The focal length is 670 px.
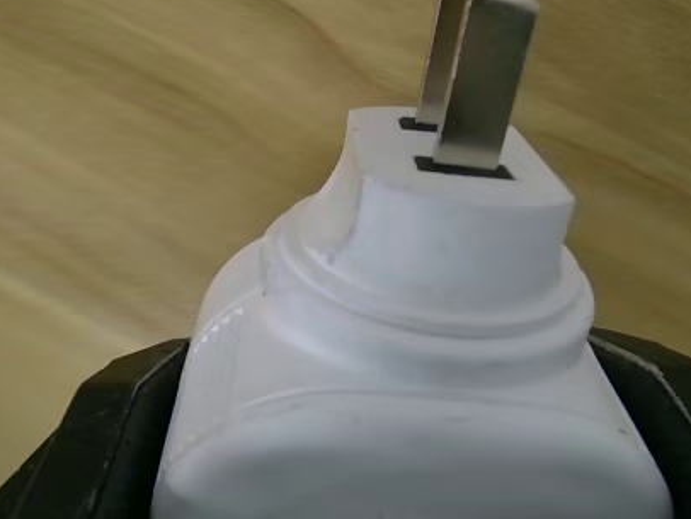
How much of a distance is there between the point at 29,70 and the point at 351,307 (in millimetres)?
103

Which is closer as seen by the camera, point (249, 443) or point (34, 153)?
point (249, 443)

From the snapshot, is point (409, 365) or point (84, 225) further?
point (84, 225)

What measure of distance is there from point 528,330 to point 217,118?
82mm

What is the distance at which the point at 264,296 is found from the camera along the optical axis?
0.242 ft

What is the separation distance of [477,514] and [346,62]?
0.086 m

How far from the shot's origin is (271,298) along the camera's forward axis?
0.072 m

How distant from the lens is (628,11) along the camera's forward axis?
114 mm

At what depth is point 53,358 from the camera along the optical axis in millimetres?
145

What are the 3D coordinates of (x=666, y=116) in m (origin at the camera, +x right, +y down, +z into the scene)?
(0.056, -0.025, 0.119)

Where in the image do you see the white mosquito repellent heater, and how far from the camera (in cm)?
(409, 458), 6.3 cm

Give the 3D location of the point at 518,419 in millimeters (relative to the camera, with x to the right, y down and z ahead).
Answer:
(17, 15, 64)

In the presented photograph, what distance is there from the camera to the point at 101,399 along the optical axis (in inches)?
2.88

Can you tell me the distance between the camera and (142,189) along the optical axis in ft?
0.442

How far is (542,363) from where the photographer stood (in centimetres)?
6.8

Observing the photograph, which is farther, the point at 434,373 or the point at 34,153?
the point at 34,153

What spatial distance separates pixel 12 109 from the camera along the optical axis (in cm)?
13.5

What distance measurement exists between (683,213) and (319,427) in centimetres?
9.2
